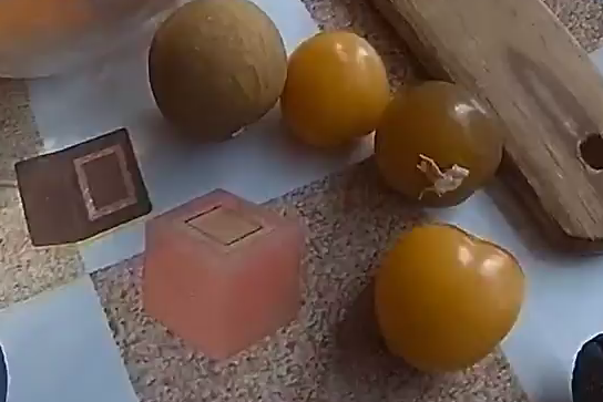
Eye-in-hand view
1. Which half of the photo could be discarded by mistake without losing the yellow cherry tomato at (x=448, y=294), left or right?
(1) right
(2) left
2
2. Which side, right or left, should the arm veer to avoid clipping the brown round fruit at (x=436, y=144)?
(1) right
(2) left
2
